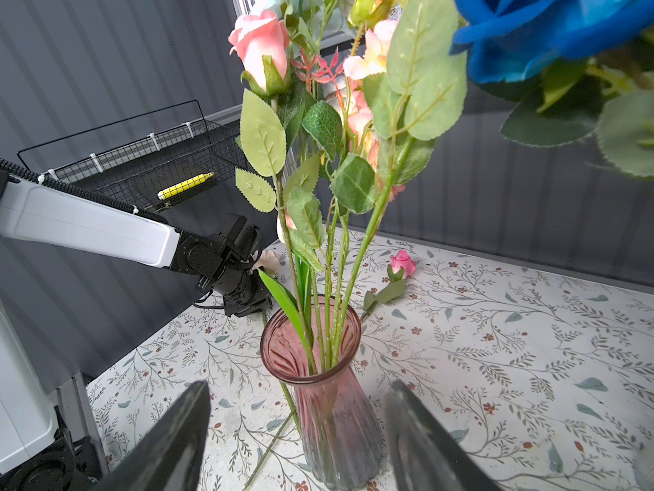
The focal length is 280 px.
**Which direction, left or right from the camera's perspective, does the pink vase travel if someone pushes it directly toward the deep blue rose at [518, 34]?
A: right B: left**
A

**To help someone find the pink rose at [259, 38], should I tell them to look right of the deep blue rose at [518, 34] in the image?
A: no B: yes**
A

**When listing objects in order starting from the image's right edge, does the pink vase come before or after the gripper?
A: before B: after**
A

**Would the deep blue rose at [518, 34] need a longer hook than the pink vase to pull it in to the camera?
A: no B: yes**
A

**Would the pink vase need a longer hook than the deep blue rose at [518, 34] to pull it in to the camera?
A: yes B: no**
A

